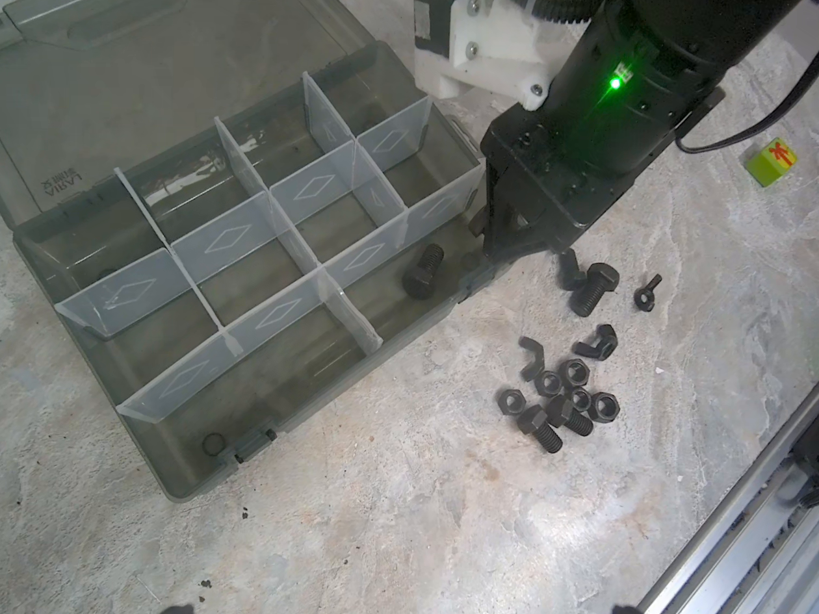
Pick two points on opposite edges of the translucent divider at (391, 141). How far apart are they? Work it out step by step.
Actual span ~ 5.5 cm
Opposite edges: (369, 155), (428, 119)
Span in pixels = sqrt((428 - 369)**2 + (155 - 119)**2) = 69 px
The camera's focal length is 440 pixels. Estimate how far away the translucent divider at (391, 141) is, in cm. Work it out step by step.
Distance from the camera = focal length * actual span / span in pixels = 440 * 5.5 / 69 = 35.1 cm
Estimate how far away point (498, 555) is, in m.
0.32
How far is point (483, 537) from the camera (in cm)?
31.7
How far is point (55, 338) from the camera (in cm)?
30.9
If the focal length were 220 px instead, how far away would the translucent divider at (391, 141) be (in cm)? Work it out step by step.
Distance from the camera = focal length * actual span / span in pixels = 220 * 5.5 / 69 = 17.5 cm
